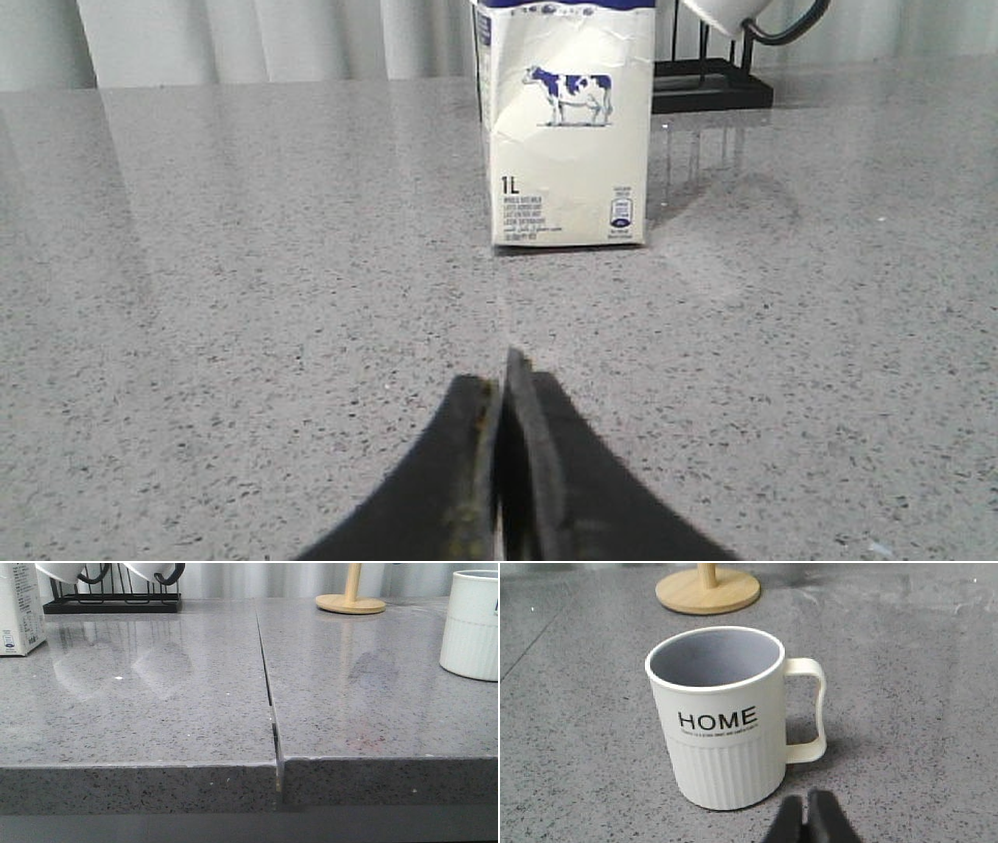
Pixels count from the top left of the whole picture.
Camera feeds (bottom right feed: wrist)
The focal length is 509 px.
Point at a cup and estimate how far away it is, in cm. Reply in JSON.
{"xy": [719, 716], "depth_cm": 28.8}
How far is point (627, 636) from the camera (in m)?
0.551
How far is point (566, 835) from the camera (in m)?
0.319
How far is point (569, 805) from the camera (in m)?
0.340
